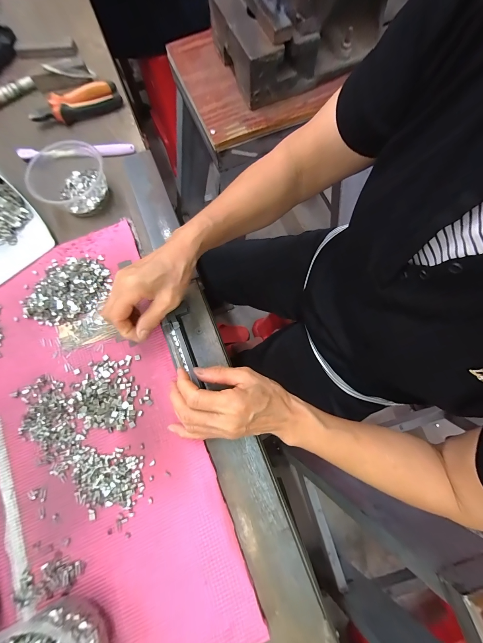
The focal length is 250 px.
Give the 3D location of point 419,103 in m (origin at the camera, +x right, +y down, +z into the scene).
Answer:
(0.139, -0.170, 0.194)

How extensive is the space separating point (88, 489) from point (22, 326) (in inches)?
9.05

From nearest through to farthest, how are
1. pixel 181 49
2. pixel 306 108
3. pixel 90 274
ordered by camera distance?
pixel 90 274 → pixel 306 108 → pixel 181 49

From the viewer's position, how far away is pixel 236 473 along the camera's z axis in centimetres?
29.8

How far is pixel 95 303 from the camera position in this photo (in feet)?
1.113

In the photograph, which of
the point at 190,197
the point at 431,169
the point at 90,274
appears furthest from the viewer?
the point at 190,197

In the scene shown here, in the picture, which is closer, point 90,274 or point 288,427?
point 288,427

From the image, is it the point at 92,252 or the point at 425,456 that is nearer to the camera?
the point at 425,456

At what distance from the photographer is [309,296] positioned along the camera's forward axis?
44.7 cm

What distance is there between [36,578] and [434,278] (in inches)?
19.15

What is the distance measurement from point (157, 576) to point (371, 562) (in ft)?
3.098

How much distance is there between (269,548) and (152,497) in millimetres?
143

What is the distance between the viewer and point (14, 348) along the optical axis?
33.0 centimetres

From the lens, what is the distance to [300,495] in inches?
35.64

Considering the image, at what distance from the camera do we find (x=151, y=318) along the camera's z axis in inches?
10.95

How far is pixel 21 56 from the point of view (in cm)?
47.4

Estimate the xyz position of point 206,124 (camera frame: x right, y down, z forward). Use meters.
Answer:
(-0.067, -0.377, 0.472)

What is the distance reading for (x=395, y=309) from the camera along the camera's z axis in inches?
9.36

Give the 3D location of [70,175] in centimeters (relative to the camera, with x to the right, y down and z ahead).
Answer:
(-26.8, -23.0, 38.7)

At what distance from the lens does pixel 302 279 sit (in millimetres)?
472

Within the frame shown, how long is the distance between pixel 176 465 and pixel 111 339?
0.585 feet

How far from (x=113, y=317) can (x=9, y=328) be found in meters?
0.195

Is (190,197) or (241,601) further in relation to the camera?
(190,197)
